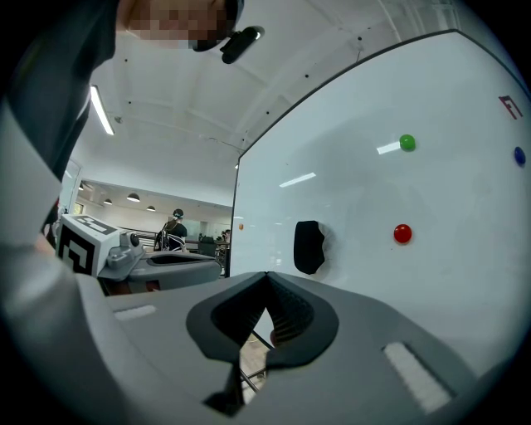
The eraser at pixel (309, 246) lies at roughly 9.7 inches from the camera.
